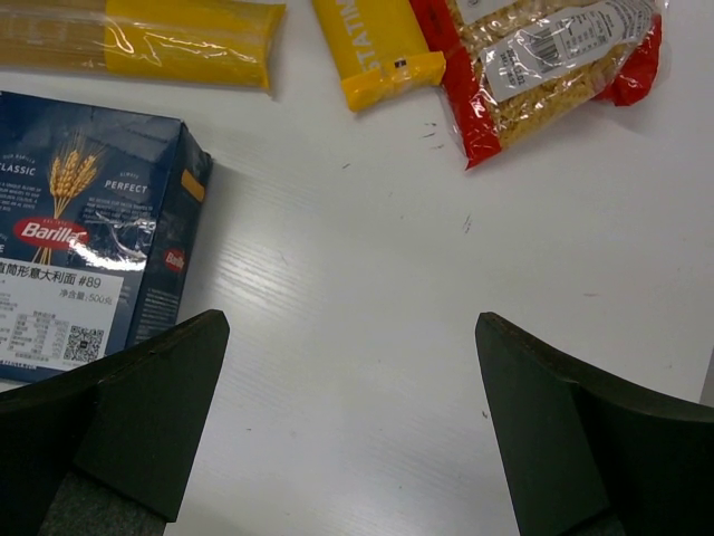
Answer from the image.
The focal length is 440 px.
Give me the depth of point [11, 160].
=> approximately 30.6 cm
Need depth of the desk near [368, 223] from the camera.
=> approximately 37.9 cm
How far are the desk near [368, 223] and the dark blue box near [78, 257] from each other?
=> approximately 21.7 cm
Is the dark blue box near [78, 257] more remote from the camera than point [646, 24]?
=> no
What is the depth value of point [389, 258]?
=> approximately 37.5 cm
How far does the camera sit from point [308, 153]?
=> approximately 38.9 cm
